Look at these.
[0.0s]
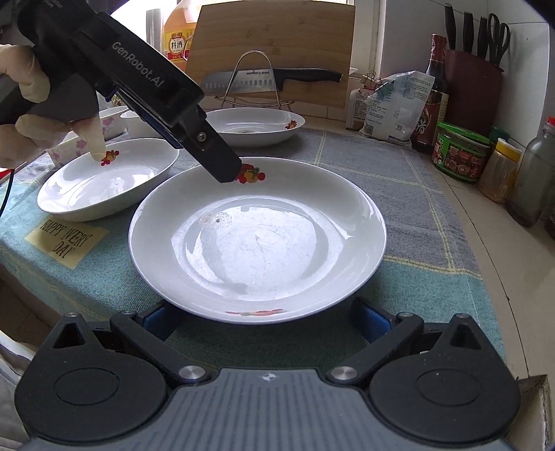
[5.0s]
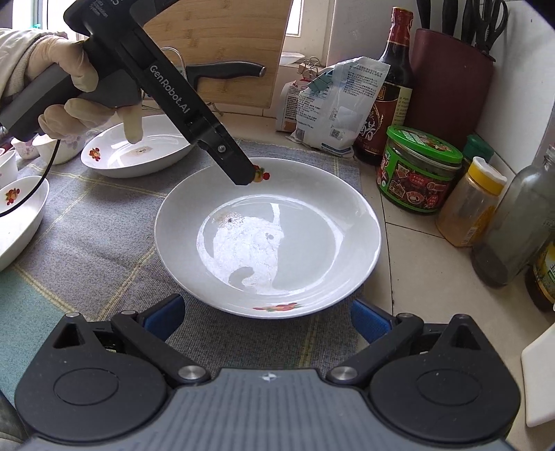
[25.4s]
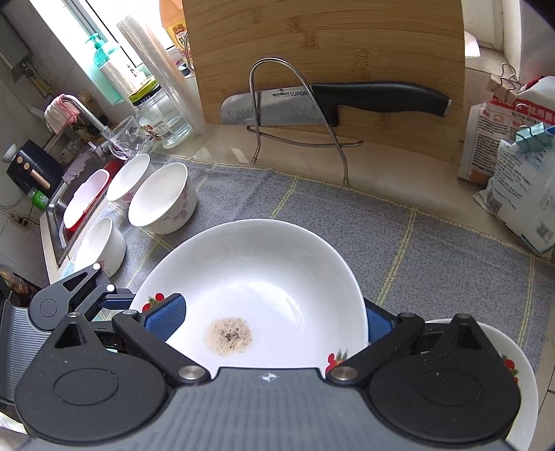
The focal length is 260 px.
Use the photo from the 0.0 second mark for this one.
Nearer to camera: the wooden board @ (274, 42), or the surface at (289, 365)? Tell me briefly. the surface at (289, 365)
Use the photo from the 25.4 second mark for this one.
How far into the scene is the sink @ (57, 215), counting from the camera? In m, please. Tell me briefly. 0.795 m.
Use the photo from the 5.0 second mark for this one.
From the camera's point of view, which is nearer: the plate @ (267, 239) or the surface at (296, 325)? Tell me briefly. The surface at (296, 325), by the look of it.
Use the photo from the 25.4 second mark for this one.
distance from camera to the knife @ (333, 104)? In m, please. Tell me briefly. Looks like 0.214 m.
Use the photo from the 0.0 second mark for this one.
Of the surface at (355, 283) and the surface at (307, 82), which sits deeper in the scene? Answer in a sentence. The surface at (307, 82) is further.
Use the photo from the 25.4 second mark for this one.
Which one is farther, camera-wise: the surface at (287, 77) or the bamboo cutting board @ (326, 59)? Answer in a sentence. The surface at (287, 77), it's more distant.
